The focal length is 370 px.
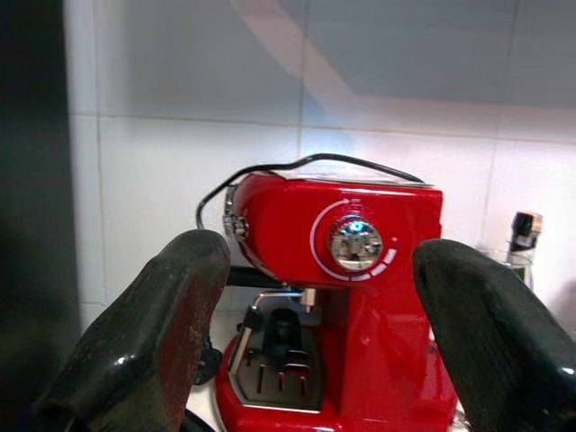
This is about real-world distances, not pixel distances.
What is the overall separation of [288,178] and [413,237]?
124mm

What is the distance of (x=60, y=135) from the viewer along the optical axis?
464 mm

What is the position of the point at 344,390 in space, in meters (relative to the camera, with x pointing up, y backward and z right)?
(-0.172, -0.365, 0.055)

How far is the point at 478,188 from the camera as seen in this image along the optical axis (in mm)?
548

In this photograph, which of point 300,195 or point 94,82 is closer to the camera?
point 300,195

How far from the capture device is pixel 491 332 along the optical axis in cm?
6.6

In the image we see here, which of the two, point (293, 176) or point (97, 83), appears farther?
point (97, 83)

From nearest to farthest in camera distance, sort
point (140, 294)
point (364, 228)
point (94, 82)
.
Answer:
point (140, 294) < point (364, 228) < point (94, 82)

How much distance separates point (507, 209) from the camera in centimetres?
55.3

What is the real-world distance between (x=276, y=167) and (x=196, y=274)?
0.32m

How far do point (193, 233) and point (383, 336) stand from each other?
29.9cm

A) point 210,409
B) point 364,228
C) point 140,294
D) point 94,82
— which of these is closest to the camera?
point 140,294

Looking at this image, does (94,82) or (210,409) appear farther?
(94,82)

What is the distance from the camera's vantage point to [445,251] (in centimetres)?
8.9

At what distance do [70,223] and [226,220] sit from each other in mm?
276

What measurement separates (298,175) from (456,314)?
10.66 inches

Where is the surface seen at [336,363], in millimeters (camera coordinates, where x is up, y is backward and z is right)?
(-157, -395, 50)

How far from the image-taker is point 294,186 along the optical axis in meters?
0.32

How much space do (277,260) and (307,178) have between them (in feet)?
0.26

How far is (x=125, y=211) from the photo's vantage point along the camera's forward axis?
0.55 m

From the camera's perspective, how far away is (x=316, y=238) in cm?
32.3

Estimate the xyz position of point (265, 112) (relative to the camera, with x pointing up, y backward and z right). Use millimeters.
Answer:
(152, -526, -34)

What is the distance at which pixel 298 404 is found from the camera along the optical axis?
1.287 ft
